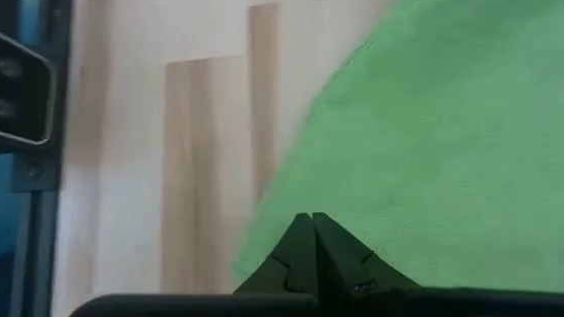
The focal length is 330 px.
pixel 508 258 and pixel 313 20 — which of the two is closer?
pixel 508 258

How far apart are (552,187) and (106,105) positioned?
20.2cm

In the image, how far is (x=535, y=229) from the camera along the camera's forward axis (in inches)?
5.06

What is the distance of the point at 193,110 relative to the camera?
0.518 ft

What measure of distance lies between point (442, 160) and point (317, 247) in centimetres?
8.1

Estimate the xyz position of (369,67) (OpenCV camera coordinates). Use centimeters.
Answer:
(3.9, -4.1, 15.0)

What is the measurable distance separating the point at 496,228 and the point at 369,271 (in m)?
0.093

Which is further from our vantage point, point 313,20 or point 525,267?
point 313,20

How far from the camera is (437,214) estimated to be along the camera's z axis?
134 millimetres

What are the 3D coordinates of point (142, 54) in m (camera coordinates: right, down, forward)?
(-0.071, -0.053, 0.168)

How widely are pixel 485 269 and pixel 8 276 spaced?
0.214 metres

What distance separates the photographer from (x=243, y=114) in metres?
0.154

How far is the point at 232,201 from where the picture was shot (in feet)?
0.481

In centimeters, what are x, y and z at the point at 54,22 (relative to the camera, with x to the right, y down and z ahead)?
(-12.4, -7.4, 17.7)

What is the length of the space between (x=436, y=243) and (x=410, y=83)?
6.9 cm

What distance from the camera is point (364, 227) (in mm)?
137

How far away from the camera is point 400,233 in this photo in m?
0.134

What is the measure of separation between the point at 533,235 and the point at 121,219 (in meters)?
0.175

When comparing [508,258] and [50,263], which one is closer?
[508,258]

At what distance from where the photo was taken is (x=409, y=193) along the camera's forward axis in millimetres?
137

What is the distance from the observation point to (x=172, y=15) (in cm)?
17.0
